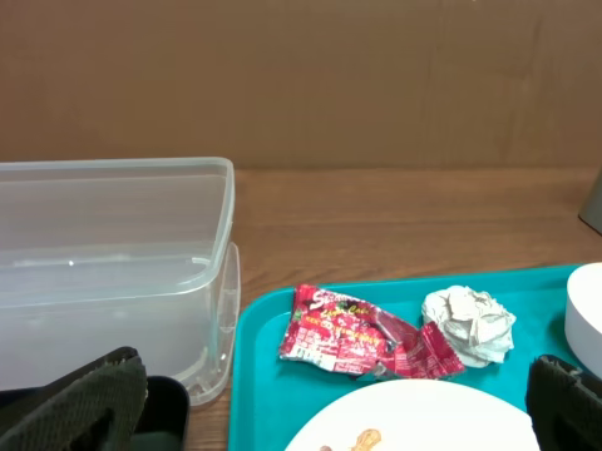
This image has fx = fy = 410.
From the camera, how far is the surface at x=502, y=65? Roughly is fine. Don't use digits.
fifty-five centimetres

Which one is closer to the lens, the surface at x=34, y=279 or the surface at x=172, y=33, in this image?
the surface at x=34, y=279

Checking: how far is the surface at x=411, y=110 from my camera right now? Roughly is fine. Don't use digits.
fifty-eight centimetres

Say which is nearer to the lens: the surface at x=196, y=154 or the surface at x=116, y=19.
the surface at x=116, y=19

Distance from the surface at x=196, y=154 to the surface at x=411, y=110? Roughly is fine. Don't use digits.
thirty-two centimetres

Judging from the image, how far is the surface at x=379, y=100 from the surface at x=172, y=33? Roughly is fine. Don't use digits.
twenty-nine centimetres

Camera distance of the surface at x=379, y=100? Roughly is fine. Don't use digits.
fifty-eight centimetres

